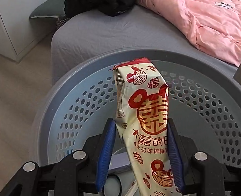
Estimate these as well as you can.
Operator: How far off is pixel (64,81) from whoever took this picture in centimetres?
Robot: Approximately 19.0 centimeters
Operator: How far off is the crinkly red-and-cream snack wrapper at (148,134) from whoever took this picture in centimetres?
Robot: Approximately 11.1 centimeters
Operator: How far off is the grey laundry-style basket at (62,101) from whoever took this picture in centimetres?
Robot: Approximately 19.3 centimeters
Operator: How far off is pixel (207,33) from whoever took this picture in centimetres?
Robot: Approximately 46.0 centimeters
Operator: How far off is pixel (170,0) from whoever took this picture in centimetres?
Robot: Approximately 49.6 centimeters
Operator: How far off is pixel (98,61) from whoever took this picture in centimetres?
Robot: Approximately 21.8 centimeters
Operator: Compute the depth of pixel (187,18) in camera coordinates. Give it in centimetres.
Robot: Approximately 47.5 centimeters
